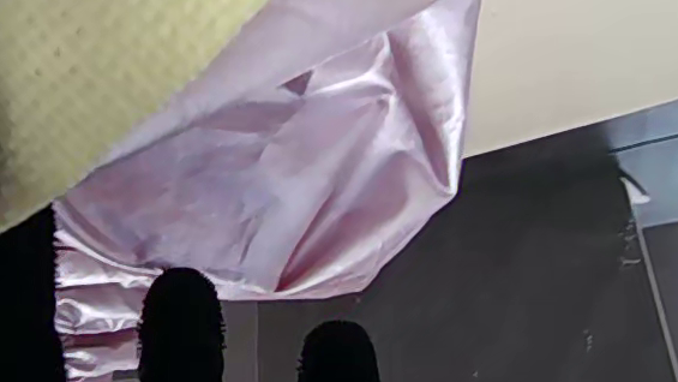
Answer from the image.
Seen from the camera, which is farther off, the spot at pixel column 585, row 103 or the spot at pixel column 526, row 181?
I'd go with the spot at pixel column 526, row 181.
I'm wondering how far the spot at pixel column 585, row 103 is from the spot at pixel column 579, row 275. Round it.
Around 12 centimetres.
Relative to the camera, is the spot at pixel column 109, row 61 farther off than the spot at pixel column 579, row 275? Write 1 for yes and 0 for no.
0
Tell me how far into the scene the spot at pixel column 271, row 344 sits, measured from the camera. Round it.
About 59 centimetres.
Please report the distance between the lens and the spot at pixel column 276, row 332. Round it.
Roughly 59 centimetres.
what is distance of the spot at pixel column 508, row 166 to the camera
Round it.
Maybe 53 centimetres.
